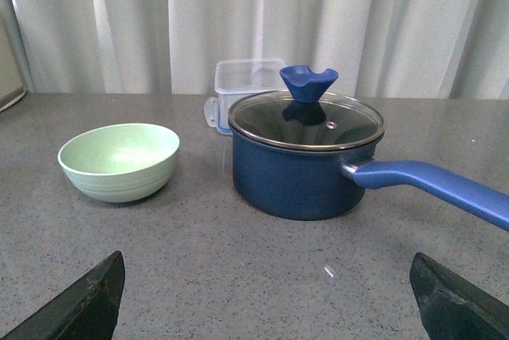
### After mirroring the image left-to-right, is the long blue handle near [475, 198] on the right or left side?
left

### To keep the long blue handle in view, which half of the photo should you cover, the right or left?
left

